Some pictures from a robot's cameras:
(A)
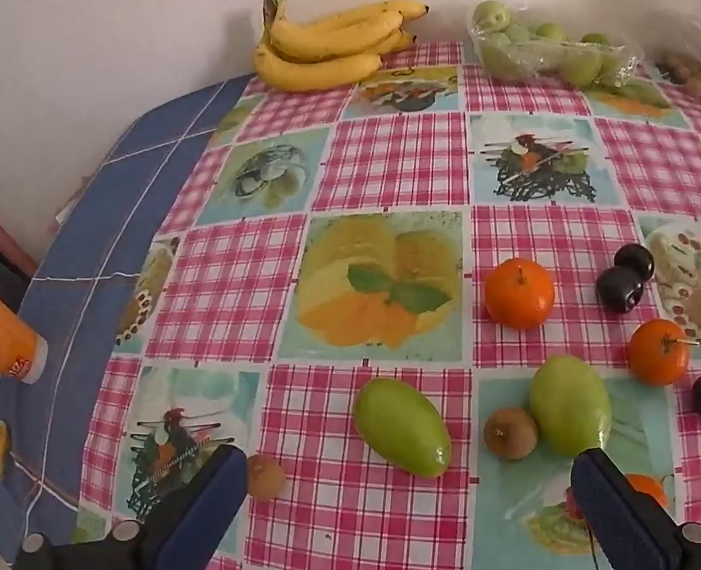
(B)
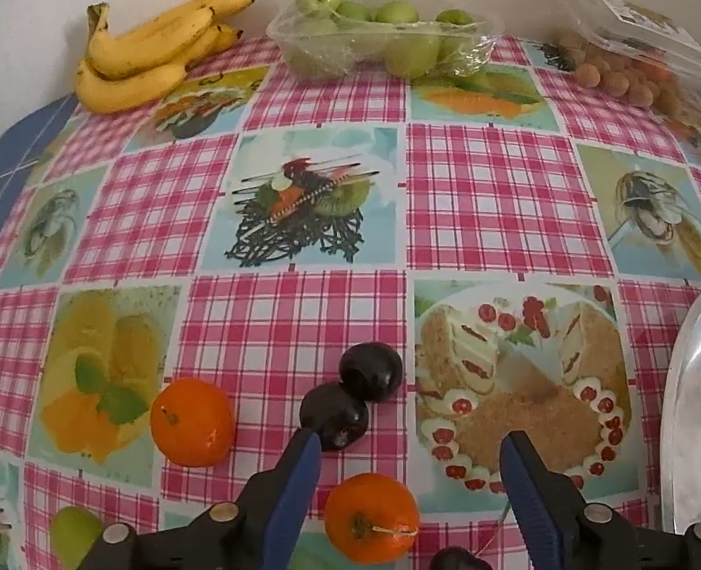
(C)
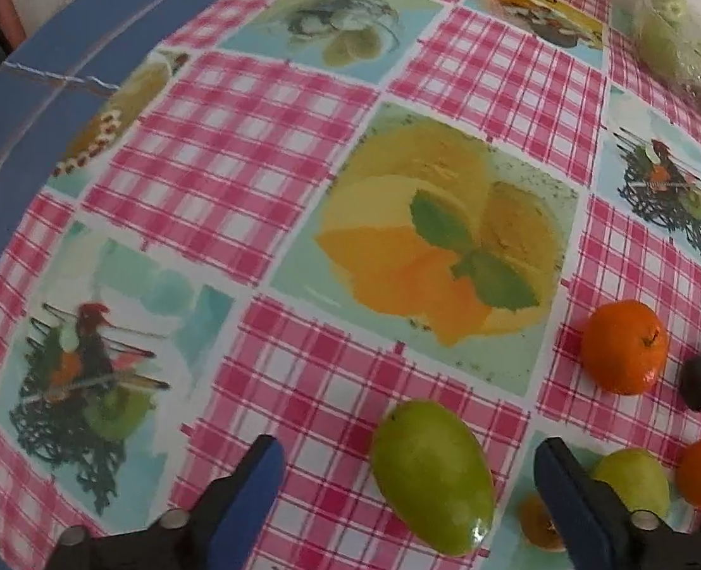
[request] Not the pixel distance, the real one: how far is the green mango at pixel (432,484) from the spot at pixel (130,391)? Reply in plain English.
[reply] Just about 12.3 cm.
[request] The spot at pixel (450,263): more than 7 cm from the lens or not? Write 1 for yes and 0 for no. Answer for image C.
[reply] 1
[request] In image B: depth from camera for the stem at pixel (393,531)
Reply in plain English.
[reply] About 11.4 cm from the camera.
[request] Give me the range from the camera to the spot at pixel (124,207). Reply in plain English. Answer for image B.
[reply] Roughly 25.5 cm.
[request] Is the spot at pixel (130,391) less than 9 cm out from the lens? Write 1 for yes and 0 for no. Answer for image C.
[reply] 0
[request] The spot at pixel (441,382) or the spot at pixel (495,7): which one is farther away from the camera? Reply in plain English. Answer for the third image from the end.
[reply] The spot at pixel (495,7) lies farther out.
